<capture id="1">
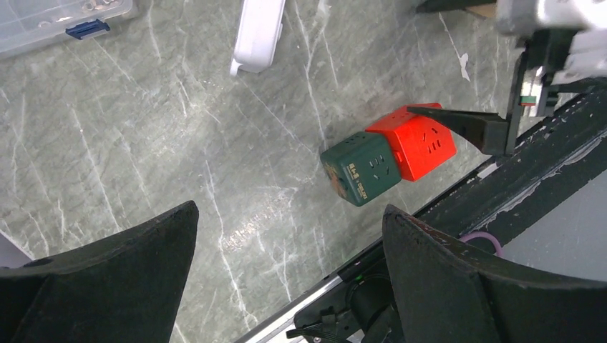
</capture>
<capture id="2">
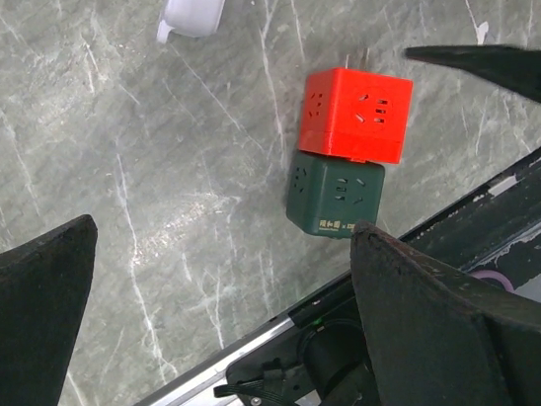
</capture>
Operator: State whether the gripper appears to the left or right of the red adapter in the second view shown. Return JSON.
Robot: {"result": "left"}
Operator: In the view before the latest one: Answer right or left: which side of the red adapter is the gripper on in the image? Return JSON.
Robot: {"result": "left"}
